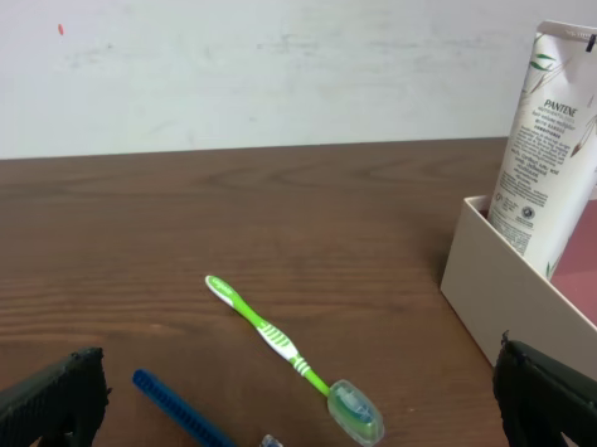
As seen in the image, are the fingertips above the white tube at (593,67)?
No.
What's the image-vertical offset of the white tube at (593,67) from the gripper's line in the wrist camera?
52 millimeters up.
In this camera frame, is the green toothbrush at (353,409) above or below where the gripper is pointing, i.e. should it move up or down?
Down.
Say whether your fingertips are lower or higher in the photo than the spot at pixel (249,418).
Higher.
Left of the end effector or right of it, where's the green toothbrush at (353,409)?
Right.
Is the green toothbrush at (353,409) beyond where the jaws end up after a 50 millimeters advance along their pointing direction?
Yes.
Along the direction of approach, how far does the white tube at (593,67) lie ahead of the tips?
151 millimeters.
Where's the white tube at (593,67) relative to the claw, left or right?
Right.
